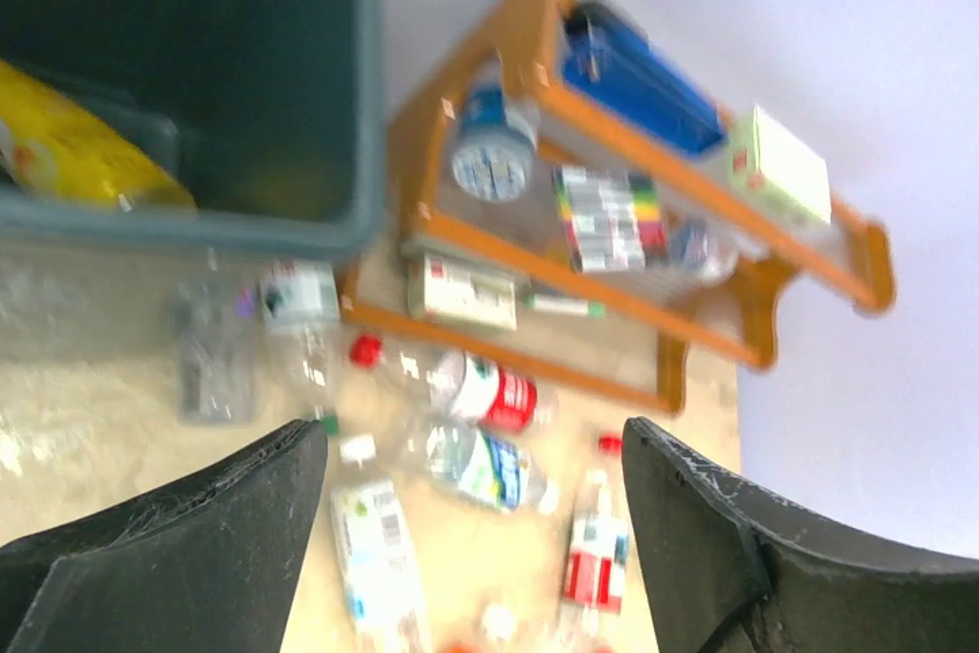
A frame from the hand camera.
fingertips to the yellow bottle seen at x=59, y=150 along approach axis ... 23.8 cm
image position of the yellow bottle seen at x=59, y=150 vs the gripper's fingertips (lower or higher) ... higher
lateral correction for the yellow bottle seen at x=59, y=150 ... left
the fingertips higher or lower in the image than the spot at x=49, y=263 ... lower
